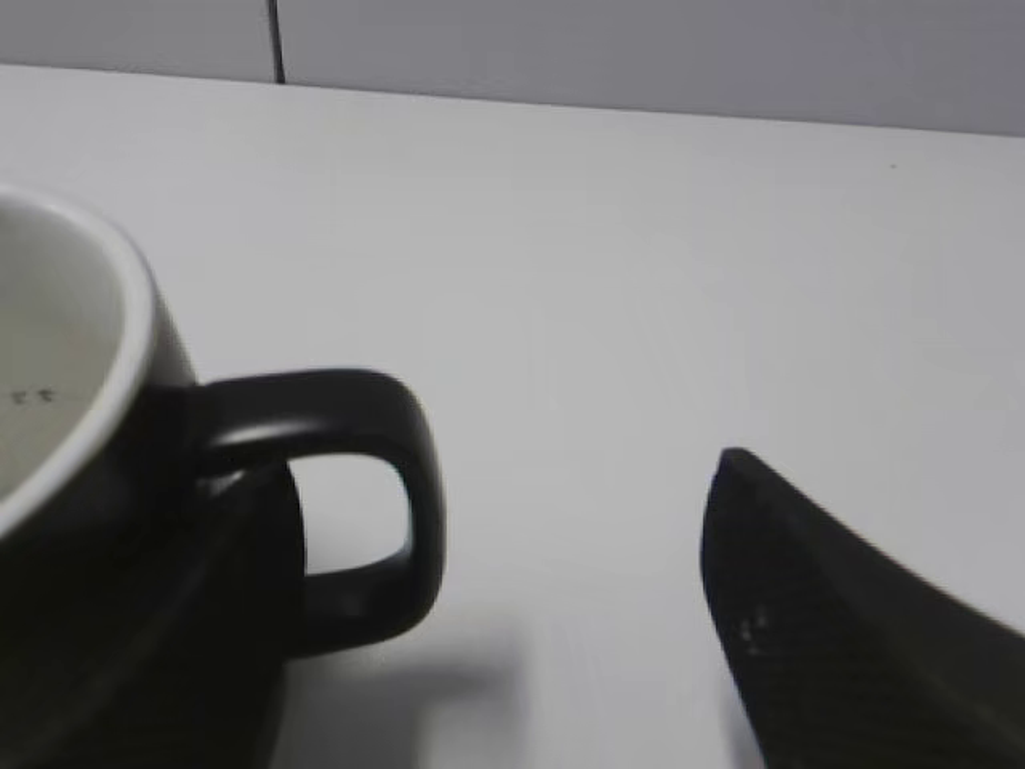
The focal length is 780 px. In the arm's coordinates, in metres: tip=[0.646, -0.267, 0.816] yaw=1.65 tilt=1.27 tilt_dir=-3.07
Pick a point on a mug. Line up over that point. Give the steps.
Mug: pixel (119, 447)
Where the gripper would land: (497, 652)
Offset right in the image ≈ -0.041 m
Offset up in the image ≈ -0.021 m (as if seen from straight overhead; perspective puts the point's pixel above the landing spot)
Image right, in the arm's axes = (cos(yaw), sin(yaw)) = (cos(1.65), sin(1.65)) = (-0.079, 0.997)
Image up, in the arm's axes = (-sin(yaw), cos(yaw)) = (-0.997, -0.079)
Move = offset right × image right + offset up × image up = -0.041 × (-0.079, 0.997) + (-0.021) × (-0.997, -0.079) = (0.024, -0.039) m
Goal = tip + move = (0.646, -0.267) + (0.024, -0.039) = (0.670, -0.306) m
Distance to move = √(0.024² + (-0.039)²) = 0.046 m
Lined up to begin with (within 0.02 m)? 0.046 ≥ 0.02, so no
